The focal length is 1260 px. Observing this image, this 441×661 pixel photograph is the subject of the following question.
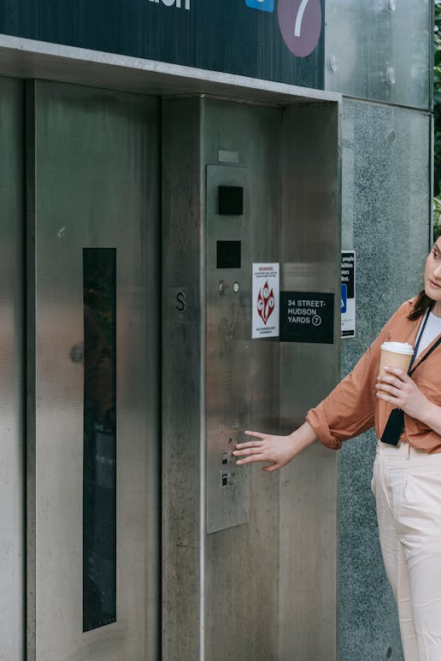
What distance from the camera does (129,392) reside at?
4159mm

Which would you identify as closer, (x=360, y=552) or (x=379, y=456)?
(x=379, y=456)

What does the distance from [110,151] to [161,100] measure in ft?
1.06

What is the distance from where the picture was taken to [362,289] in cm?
486

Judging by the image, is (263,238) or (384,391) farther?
(263,238)

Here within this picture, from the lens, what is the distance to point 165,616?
14.1 ft

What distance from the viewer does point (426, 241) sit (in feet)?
17.3

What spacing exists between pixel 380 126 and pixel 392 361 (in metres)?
1.47

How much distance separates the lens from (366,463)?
4920 mm

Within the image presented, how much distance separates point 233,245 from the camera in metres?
4.35

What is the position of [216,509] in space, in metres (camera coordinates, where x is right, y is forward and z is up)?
(-0.01, 4.30, -0.61)

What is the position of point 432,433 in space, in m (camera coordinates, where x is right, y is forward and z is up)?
(0.65, 3.87, -0.32)

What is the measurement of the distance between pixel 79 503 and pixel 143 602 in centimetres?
52

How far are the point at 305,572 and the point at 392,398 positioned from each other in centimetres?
111

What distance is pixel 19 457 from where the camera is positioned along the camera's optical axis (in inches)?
148

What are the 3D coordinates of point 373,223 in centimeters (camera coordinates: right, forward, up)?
(60, 490, 42)

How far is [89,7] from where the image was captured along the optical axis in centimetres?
340

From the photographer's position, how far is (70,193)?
387 cm

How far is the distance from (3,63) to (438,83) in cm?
417

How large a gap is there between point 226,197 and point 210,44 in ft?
1.91
